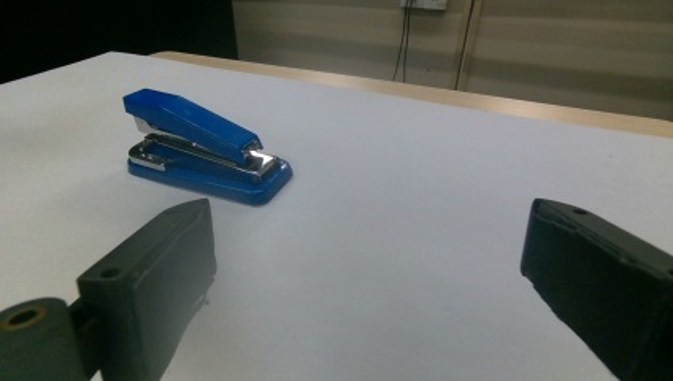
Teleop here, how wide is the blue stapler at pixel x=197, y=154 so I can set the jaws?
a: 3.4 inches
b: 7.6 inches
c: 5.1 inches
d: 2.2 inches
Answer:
d
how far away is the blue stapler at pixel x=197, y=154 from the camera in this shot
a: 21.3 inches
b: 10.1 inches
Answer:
b
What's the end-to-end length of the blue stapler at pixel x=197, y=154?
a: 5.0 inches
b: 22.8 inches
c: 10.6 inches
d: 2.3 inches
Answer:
a
